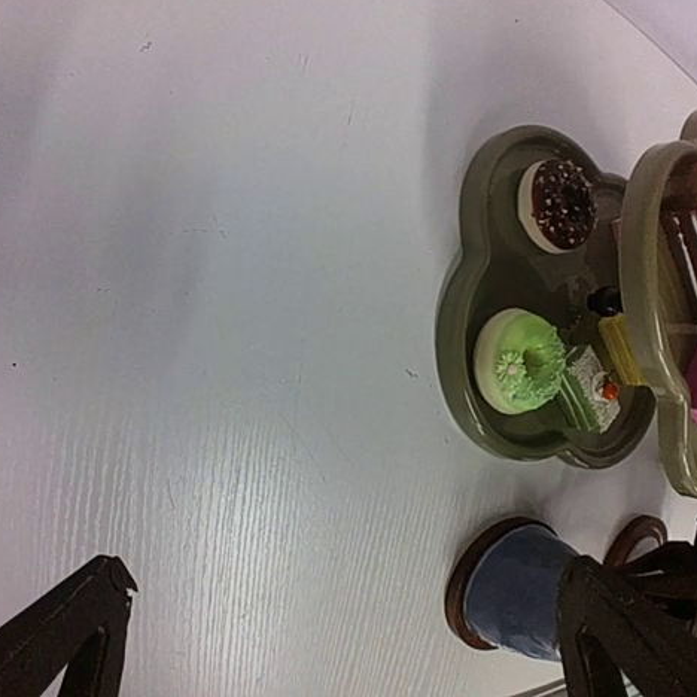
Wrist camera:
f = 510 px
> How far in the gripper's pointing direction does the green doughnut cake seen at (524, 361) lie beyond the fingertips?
22.2 cm
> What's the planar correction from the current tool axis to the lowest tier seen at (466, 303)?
7.5 cm to the right and 2.9 cm down
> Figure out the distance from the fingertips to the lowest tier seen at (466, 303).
24.0 cm
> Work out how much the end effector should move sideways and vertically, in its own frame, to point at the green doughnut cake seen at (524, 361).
11.8 cm to the right and 6.8 cm down
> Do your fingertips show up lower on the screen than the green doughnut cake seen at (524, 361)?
yes
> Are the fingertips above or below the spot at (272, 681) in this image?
above
